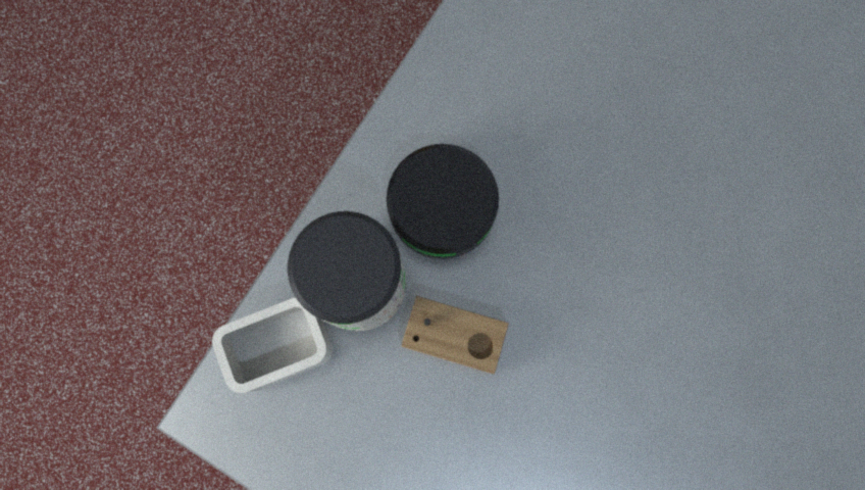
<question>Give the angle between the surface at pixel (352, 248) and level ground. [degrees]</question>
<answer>0 deg</answer>
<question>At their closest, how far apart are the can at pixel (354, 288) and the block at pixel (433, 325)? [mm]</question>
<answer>9 mm</answer>
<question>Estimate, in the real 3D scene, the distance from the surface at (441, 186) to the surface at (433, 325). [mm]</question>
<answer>104 mm</answer>
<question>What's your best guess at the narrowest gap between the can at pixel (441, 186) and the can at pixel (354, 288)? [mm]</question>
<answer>9 mm</answer>
